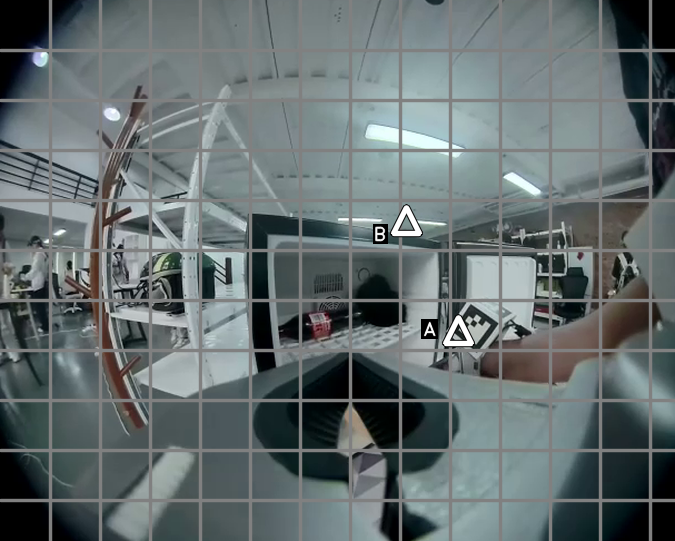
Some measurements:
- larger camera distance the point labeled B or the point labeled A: point labeled B
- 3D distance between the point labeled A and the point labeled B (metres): 5.17
